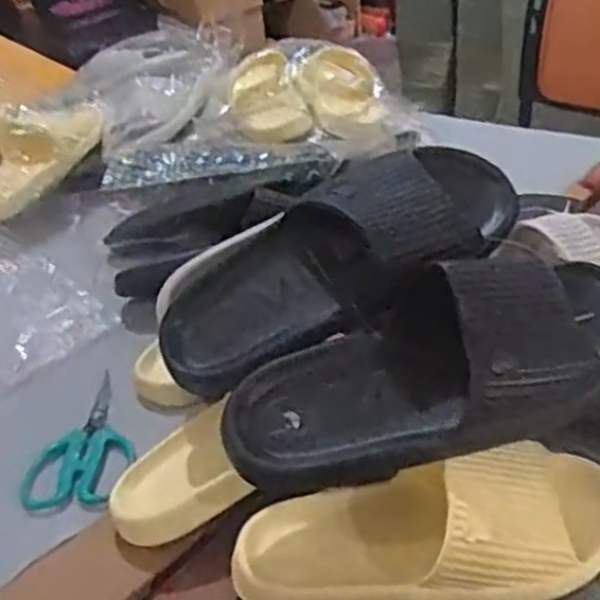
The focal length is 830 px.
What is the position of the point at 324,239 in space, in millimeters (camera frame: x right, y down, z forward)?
(18, -45, 609)

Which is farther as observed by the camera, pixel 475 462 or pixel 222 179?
pixel 222 179

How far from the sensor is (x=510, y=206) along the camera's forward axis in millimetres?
595

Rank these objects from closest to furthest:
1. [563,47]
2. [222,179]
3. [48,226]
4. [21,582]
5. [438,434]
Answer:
[438,434] < [21,582] < [222,179] < [48,226] < [563,47]

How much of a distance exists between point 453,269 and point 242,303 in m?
0.150

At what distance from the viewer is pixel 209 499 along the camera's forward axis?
22.69 inches

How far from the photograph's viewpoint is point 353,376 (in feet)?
1.822

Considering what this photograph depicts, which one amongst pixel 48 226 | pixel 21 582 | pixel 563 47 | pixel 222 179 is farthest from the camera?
pixel 563 47

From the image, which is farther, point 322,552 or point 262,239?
point 262,239

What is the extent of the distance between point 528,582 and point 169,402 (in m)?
0.340

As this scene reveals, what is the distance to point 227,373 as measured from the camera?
57.8 cm

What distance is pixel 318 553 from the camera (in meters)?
0.561

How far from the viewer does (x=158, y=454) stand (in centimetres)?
62.2

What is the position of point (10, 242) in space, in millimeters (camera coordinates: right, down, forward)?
(-338, -68, 984)

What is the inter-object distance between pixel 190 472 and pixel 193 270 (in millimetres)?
146

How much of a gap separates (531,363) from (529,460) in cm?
6.9

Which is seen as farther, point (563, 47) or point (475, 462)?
point (563, 47)

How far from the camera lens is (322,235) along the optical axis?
0.610m

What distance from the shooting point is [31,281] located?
0.885 m

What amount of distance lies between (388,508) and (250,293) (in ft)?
0.573

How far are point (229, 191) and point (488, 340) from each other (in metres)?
0.439

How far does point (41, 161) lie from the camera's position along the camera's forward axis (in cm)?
102.7

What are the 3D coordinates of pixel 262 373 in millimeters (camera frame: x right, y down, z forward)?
(-24, 48, 545)
